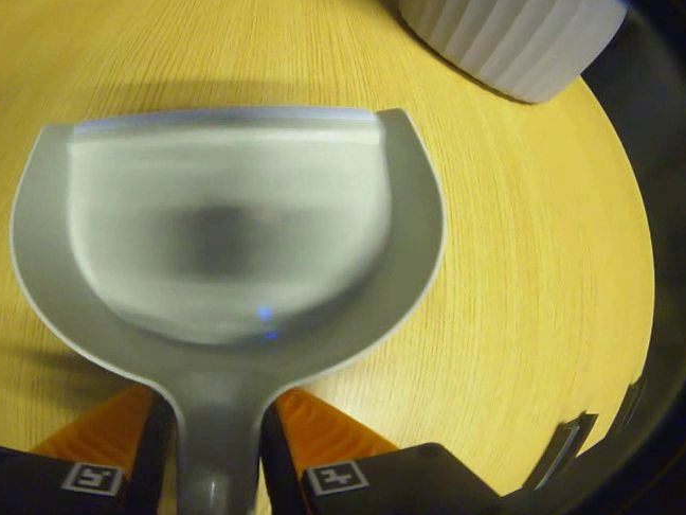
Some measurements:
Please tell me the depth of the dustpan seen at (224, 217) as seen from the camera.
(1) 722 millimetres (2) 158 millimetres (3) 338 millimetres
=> 2
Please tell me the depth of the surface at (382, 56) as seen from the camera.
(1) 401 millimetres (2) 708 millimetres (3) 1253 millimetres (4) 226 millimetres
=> 4
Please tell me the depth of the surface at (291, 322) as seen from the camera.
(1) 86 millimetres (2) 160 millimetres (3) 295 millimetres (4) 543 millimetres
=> 2
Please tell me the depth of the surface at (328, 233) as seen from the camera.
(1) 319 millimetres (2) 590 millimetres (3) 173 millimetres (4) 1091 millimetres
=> 3
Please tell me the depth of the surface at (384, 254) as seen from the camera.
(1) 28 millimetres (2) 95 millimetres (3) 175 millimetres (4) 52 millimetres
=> 3
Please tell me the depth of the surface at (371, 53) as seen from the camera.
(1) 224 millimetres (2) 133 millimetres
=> 1
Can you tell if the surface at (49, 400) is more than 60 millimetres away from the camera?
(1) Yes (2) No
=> 1
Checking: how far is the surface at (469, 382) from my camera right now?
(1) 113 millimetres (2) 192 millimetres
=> 2
